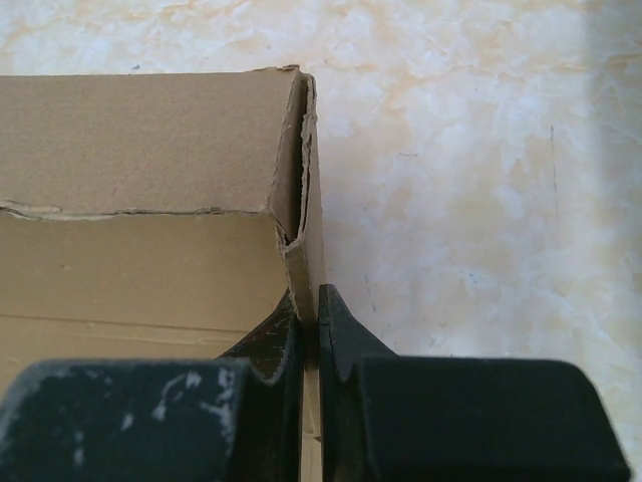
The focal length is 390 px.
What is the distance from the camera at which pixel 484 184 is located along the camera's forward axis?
26.1 centimetres

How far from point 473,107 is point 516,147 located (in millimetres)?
40

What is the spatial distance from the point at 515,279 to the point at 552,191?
0.064 metres

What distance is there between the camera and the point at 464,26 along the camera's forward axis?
0.952 ft

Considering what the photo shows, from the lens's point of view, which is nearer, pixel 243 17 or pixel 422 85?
pixel 422 85

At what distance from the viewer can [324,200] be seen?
0.275 meters

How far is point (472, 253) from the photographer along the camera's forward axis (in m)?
0.252

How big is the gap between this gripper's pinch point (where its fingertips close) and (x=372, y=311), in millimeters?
113

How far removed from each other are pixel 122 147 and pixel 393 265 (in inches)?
7.62

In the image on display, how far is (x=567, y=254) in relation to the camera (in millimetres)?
244

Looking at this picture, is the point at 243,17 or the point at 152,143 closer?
the point at 152,143

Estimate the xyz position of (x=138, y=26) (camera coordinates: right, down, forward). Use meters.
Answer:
(-0.157, -0.187, 0.335)

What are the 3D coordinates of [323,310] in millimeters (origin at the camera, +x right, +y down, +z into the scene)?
(1, 19, 112)

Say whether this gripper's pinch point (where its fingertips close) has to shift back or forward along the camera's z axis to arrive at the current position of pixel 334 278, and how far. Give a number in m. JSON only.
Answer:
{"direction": "forward", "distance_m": 0.112}

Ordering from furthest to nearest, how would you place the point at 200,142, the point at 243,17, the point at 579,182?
the point at 243,17 > the point at 579,182 > the point at 200,142

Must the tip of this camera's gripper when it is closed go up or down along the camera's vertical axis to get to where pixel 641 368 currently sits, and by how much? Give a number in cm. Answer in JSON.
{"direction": "down", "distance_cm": 5.1}

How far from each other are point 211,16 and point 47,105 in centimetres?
26.7

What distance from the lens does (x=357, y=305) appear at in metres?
0.255

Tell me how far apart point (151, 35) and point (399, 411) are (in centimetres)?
38.5

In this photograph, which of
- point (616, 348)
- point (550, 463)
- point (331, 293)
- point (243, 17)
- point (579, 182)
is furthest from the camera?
point (243, 17)

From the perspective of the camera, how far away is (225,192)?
0.267 ft

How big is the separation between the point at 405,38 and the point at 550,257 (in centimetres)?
18.9

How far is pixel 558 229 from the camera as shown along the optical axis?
24.8 cm

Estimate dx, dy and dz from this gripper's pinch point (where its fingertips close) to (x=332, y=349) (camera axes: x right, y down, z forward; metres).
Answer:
(0.006, 0.002, -0.065)

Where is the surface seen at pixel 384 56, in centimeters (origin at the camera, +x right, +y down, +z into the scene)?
(4.8, -14.1, 29.4)

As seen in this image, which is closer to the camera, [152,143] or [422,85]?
[152,143]

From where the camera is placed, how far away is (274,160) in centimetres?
8.7
